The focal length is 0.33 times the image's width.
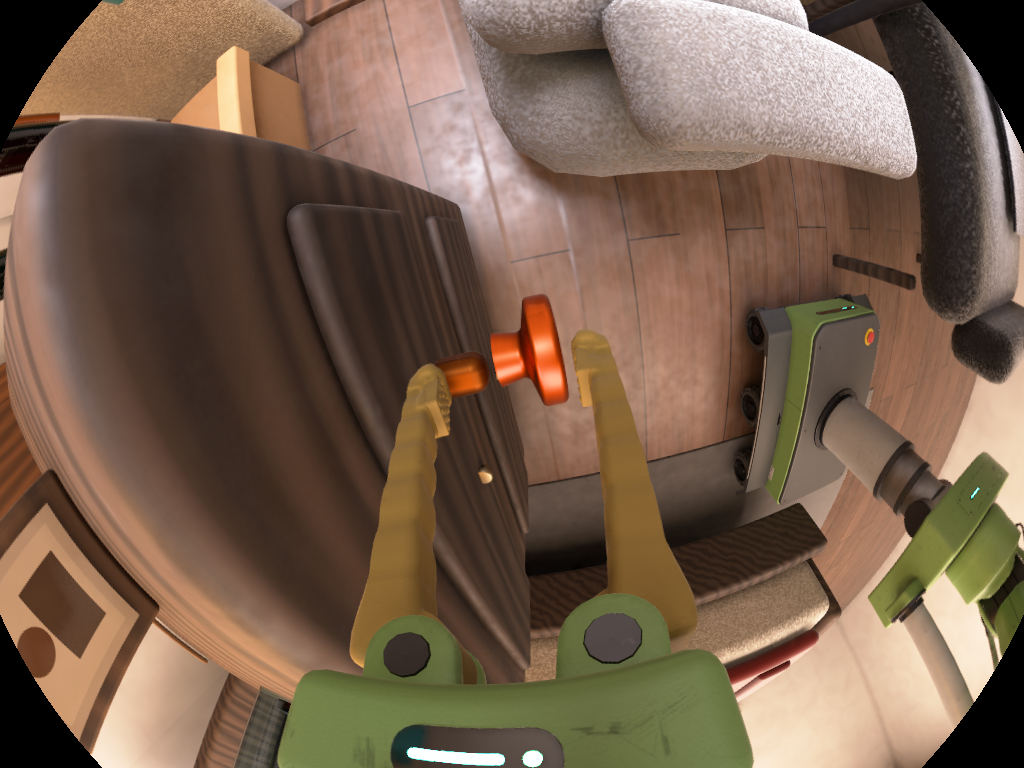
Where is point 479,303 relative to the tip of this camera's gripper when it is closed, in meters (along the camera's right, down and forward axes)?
(-0.057, -0.137, 0.420)

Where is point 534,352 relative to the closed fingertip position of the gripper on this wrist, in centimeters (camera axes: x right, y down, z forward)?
(1.2, -0.8, -1.1)

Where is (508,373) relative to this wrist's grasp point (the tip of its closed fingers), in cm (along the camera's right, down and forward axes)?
(0.0, 0.1, 1.1)

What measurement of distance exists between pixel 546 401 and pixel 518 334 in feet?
0.131

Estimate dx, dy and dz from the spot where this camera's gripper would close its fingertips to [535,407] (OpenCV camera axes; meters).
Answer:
(0.065, 0.070, 0.734)

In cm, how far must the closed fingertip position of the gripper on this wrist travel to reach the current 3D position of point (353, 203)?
18.1

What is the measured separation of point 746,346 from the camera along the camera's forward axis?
810 millimetres

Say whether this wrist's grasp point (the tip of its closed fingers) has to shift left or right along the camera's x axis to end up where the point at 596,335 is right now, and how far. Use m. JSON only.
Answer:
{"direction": "right", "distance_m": 0.042}

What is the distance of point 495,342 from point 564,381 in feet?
0.144

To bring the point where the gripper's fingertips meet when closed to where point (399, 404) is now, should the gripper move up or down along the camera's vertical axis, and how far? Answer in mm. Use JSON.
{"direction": "down", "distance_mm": 20}

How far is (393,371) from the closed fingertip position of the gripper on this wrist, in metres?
0.085

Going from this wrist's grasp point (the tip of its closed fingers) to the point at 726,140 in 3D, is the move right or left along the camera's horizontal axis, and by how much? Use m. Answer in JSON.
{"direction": "right", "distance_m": 0.215}

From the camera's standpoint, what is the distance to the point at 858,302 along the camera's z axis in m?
0.606

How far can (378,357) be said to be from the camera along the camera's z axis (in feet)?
0.636

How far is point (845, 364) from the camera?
0.570 metres

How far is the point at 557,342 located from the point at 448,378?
0.061 metres

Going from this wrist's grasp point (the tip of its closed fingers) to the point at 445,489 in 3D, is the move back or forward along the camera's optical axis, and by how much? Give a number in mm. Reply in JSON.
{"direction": "forward", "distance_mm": 83}

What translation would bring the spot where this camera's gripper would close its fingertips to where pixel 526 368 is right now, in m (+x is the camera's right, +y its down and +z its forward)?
(0.009, -0.001, 0.009)

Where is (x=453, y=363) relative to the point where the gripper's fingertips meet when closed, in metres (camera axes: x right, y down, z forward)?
(-0.030, -0.004, 0.005)

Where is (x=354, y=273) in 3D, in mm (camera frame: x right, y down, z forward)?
(-93, -65, 178)
